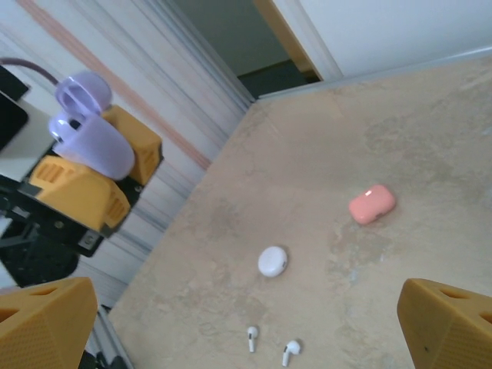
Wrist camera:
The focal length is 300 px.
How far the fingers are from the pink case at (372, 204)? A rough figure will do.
~14 inches

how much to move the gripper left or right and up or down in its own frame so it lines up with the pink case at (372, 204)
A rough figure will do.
right 7 inches, down 6 inches

